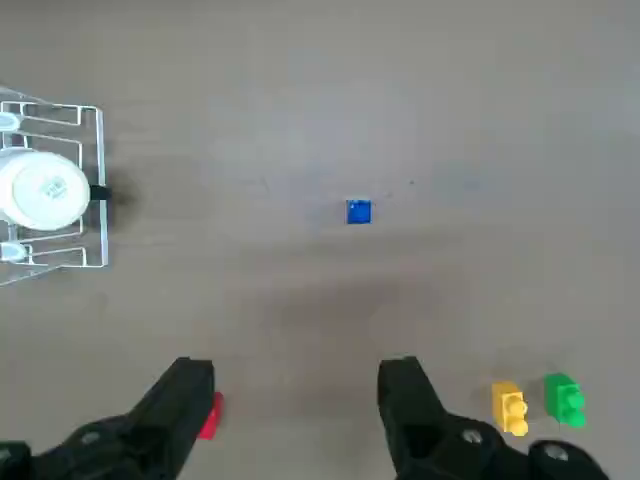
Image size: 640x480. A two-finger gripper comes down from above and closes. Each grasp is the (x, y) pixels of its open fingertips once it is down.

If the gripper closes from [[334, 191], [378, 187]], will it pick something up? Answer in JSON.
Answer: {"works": false, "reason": "slips"}

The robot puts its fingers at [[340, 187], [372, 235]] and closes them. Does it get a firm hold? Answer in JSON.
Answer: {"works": true}

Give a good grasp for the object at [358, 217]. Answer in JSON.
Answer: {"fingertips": [[339, 210], [374, 210]]}

